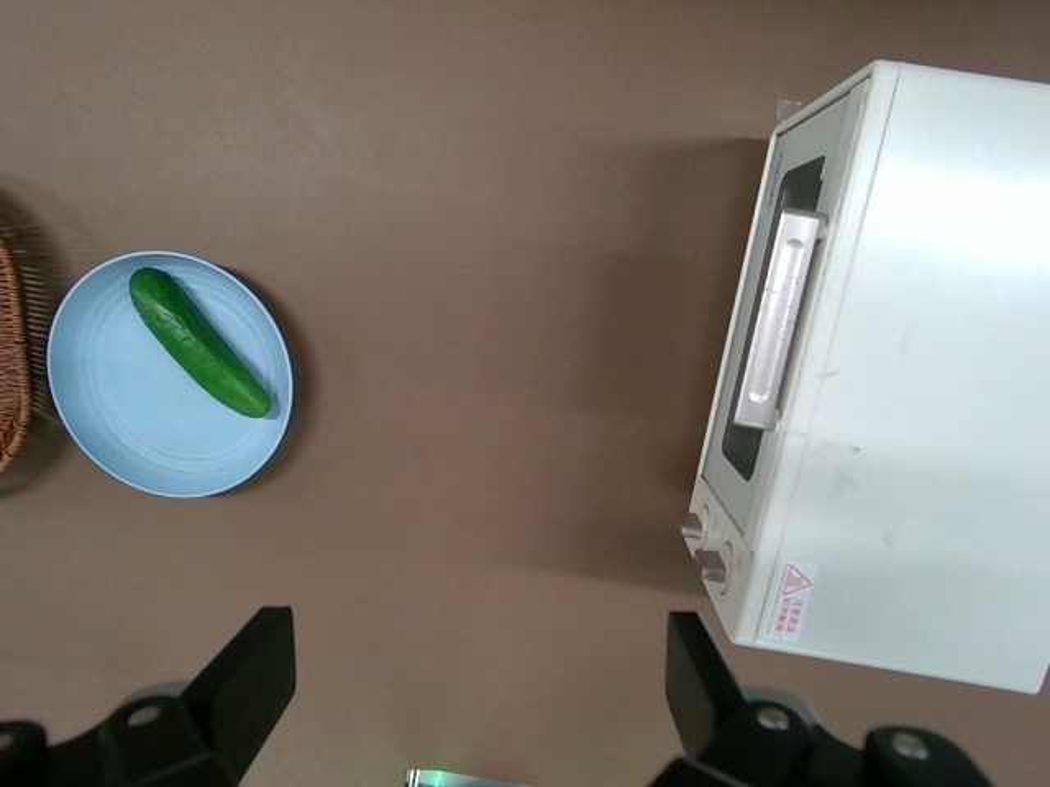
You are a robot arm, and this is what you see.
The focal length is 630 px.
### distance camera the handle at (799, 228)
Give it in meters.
0.369 meters from the camera.

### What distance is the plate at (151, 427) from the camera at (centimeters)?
It's 60.3 centimeters away.

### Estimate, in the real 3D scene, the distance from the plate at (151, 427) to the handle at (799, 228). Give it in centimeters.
I'd say 58.7 centimeters.

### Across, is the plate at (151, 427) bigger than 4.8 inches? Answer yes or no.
Yes.

